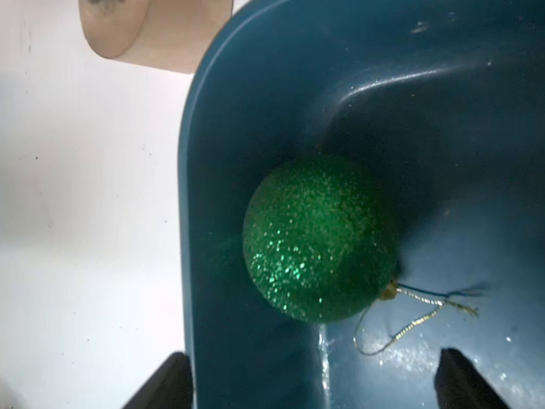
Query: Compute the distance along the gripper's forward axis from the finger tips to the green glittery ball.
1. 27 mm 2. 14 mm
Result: 1
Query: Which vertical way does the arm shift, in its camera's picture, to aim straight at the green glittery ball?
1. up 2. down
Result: 1
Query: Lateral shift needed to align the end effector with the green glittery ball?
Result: 4 mm right.
